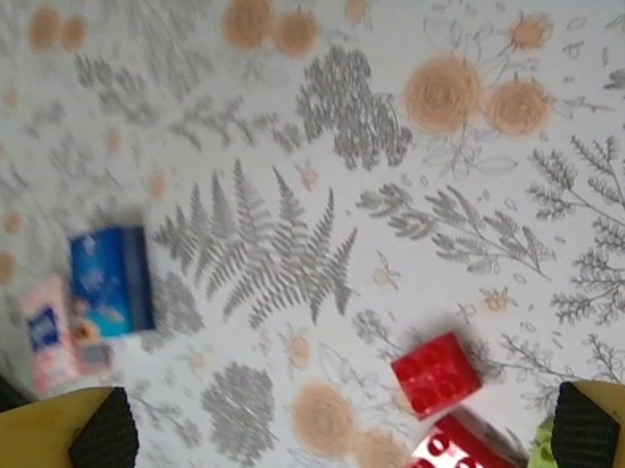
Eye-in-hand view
Determine if the end effector, advanced 22 cm along its pointing direction, would still be short of the loose brick at pixel <438, 373>.
Answer: No.
Side offset from my fingertips to the loose brick at pixel <438, 373>, in centimeters?
Answer: 4.9 cm to the right.
